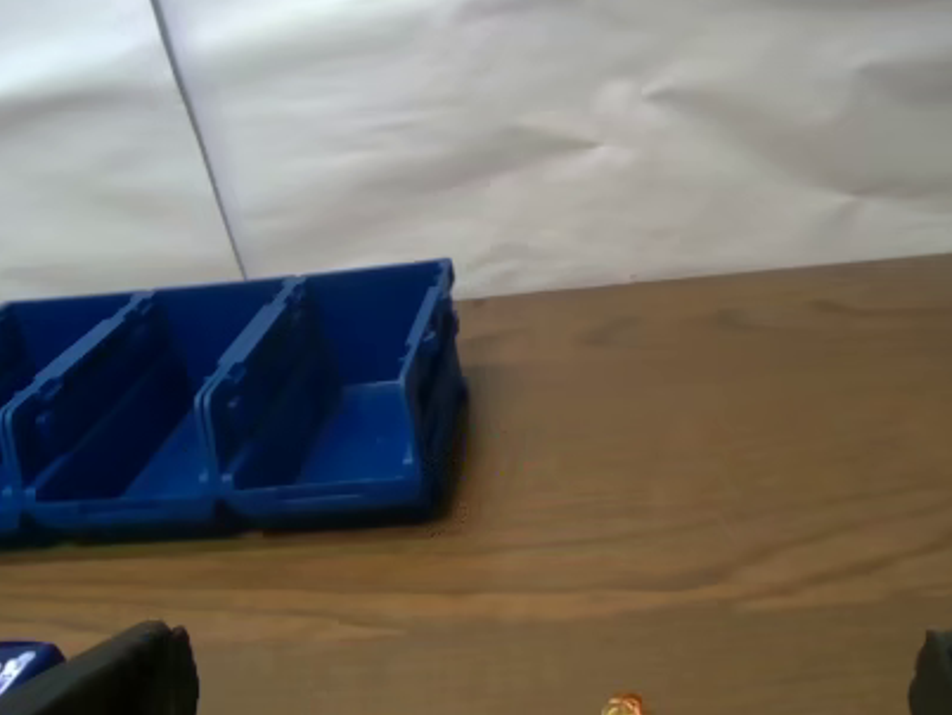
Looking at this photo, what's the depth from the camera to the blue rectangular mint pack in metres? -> Approximately 0.305 m.
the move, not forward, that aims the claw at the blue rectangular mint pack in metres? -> 0.225 m to the left, 0.166 m down.
